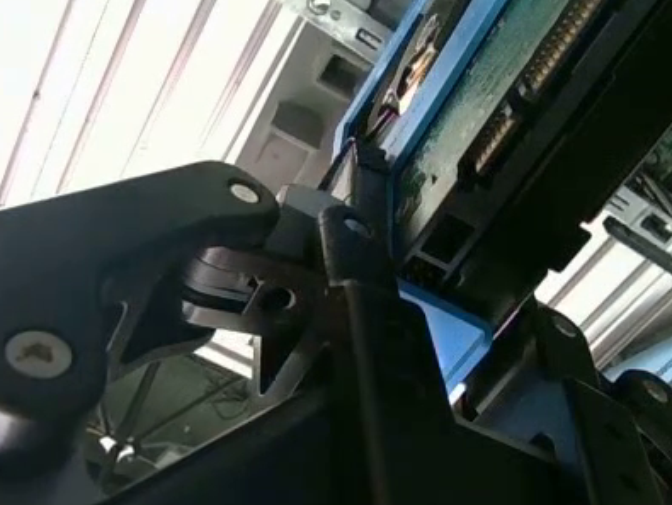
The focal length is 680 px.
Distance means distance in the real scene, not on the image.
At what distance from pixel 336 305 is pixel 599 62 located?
5.8 cm

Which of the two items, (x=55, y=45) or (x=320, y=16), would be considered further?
(x=55, y=45)

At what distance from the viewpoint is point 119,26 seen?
0.48m

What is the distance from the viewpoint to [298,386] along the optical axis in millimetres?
97

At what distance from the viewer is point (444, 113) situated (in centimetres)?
14.7

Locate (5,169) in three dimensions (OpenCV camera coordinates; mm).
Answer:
(-261, -66, 552)

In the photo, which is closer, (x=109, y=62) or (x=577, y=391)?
(x=577, y=391)

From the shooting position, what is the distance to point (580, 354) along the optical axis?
0.392 feet

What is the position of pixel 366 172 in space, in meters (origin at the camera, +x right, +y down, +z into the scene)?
(0.007, -0.018, 0.154)

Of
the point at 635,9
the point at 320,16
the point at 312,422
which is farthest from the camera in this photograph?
the point at 320,16

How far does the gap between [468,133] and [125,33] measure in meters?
0.42

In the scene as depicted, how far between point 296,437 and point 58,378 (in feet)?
0.09

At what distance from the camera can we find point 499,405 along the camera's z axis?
118 mm

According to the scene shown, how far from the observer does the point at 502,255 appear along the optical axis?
0.12m

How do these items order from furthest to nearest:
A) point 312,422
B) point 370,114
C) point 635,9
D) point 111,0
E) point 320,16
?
point 111,0, point 320,16, point 370,114, point 635,9, point 312,422

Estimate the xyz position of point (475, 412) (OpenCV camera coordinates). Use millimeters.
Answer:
(26, 30, 123)

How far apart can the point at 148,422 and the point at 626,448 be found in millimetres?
1780

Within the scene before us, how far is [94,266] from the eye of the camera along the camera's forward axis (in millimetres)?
84

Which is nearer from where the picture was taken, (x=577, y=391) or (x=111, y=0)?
(x=577, y=391)

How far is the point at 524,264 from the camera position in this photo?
0.12 metres

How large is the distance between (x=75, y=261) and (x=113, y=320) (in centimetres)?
1.1

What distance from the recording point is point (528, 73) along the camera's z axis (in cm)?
11.4
